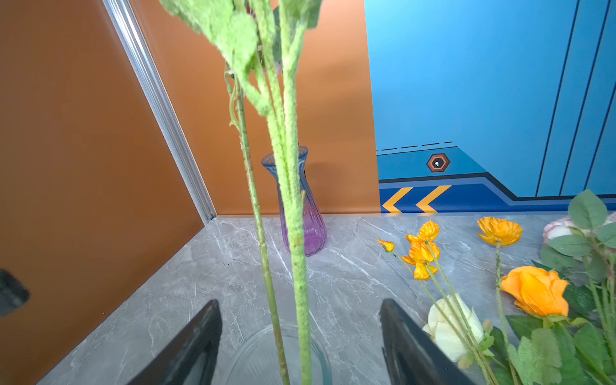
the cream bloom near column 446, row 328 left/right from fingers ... 19.0 cm to the right
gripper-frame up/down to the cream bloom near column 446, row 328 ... 19.1 cm down
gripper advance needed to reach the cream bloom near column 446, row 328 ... 10.7 cm
